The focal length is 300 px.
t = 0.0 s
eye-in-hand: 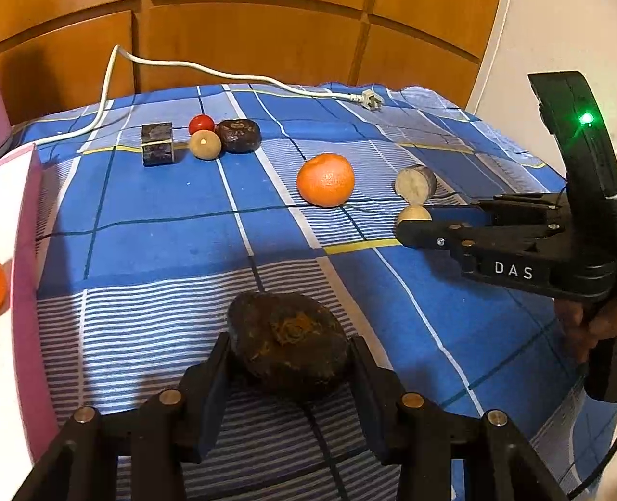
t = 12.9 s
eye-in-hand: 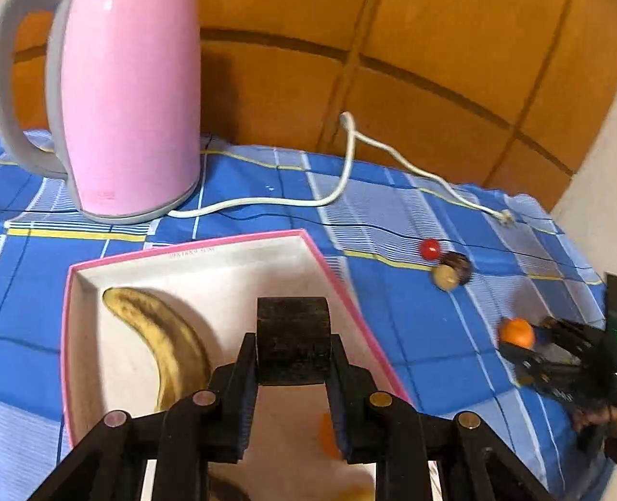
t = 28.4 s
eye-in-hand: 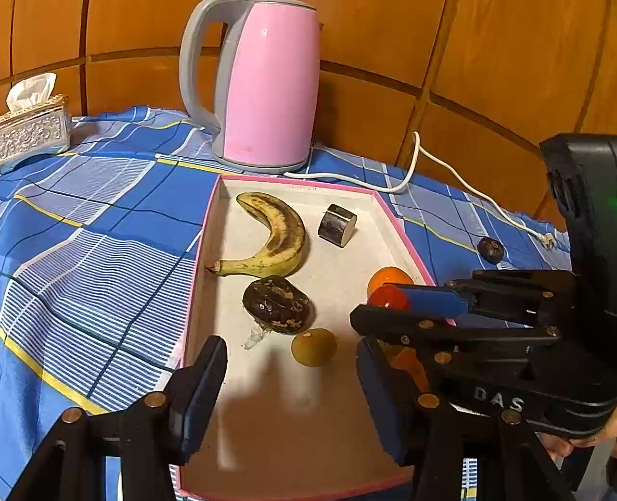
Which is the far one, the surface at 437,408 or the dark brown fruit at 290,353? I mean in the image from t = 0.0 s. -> The dark brown fruit at 290,353 is further.
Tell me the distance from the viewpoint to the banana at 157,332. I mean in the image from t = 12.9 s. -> It's 15.1 cm away.
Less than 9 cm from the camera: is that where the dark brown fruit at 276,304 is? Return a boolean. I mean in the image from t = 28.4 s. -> false
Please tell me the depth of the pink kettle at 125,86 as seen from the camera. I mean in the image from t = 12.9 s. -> Roughly 15.8 cm from the viewpoint.
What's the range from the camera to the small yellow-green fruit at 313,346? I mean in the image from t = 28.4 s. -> The camera is 17.6 cm from the small yellow-green fruit at 313,346.
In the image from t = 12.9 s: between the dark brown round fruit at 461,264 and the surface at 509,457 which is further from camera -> The dark brown round fruit at 461,264 sits farther back.
